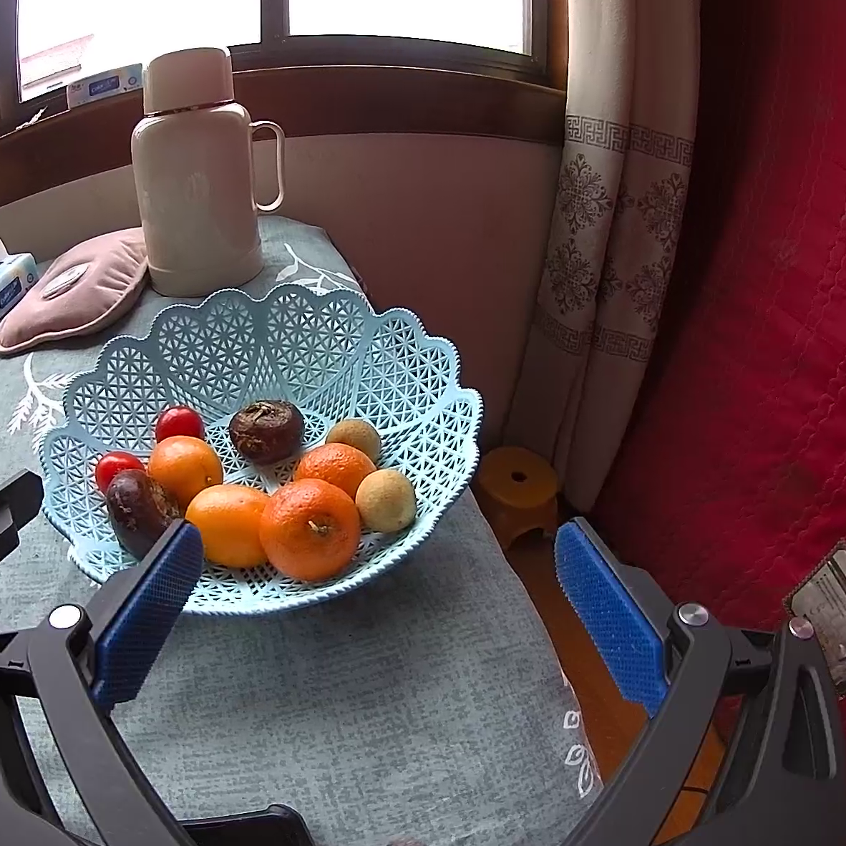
If the box drawn around the tan round fruit at pixel (386, 494) is expanded until it covers the red tomato at pixel (115, 462) too, which vertical edge of the box stays where it was, the right or left one?
Answer: right
Would pulling the tan round fruit at pixel (386, 494) toward the red tomato at pixel (115, 462) mean dragging it to the right in the image?
Answer: no
